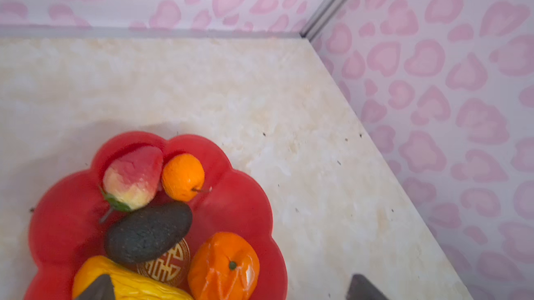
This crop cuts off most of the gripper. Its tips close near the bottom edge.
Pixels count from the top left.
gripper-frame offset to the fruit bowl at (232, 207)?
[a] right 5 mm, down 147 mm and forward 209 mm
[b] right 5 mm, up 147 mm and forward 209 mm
[a] right 5 mm, down 147 mm and forward 209 mm
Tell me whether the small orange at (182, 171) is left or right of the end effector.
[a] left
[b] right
[a] left
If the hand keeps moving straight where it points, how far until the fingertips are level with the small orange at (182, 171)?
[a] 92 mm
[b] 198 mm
[b] 198 mm
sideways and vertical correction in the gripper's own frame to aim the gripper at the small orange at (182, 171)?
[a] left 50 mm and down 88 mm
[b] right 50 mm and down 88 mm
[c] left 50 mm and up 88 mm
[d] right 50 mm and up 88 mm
[a] left 50 mm and down 88 mm
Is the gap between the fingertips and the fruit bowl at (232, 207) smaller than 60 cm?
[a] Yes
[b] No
[a] Yes
